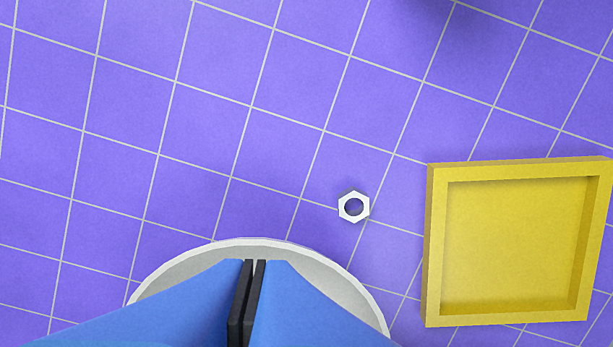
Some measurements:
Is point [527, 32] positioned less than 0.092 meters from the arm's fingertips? No
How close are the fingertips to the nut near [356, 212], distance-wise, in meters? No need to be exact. That's about 0.11 meters.
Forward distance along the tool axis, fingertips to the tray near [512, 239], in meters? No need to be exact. 0.10 meters more.
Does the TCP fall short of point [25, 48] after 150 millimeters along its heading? No
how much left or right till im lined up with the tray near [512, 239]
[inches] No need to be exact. Just about 5 inches right.
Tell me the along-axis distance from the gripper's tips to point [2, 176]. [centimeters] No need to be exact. It's 11 centimeters.
